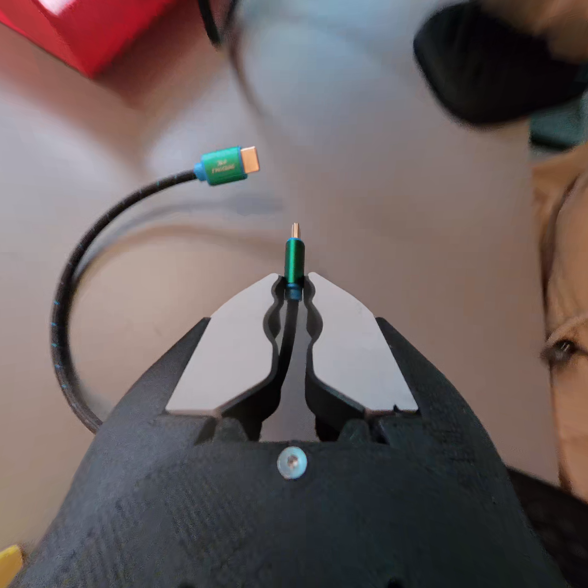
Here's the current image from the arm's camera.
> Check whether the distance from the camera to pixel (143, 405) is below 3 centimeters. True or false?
False.
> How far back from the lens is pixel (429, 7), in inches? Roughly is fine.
Roughly 10 inches from the viewpoint.
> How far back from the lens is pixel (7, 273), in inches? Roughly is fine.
About 7 inches from the camera.
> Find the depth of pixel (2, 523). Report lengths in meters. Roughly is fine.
It's roughly 0.15 meters from the lens.
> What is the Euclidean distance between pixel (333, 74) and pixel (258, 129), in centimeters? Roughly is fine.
That's roughly 9 centimeters.
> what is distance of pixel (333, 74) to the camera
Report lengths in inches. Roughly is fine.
I'd say 9 inches.
